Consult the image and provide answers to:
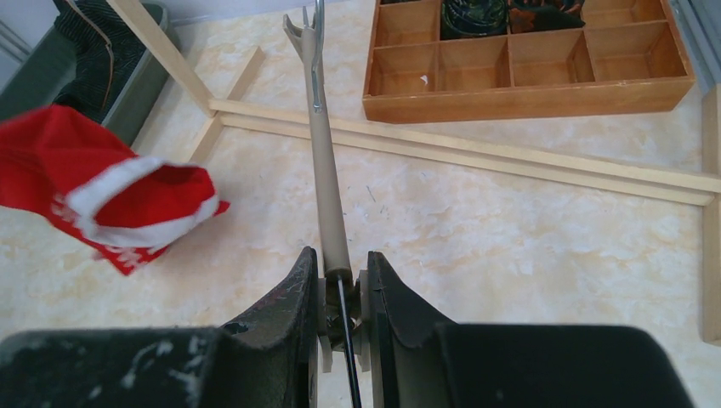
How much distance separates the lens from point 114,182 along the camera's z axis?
0.28 meters

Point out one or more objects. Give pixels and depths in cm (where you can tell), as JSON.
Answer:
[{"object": "metal clip", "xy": [318, 75], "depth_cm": 21.0}, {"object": "hanger", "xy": [325, 170]}]

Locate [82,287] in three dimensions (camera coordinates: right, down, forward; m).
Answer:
(-0.358, 0.104, 0.466)

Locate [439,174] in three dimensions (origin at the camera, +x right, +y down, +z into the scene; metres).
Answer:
(0.093, -0.037, 0.432)

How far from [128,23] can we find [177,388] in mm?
470

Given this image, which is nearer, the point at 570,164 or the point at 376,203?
the point at 570,164

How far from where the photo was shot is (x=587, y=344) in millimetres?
33

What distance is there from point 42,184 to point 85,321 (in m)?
0.23

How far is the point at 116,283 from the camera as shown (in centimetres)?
45.9

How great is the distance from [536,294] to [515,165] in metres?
0.14

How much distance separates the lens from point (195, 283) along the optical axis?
43.5cm

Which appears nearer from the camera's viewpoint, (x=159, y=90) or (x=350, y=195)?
(x=350, y=195)

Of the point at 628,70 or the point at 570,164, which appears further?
the point at 628,70

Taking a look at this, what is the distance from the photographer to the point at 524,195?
0.40 meters

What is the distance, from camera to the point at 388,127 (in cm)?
42.6

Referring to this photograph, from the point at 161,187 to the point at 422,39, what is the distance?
0.40m

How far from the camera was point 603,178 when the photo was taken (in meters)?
0.37

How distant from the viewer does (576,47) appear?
0.44m
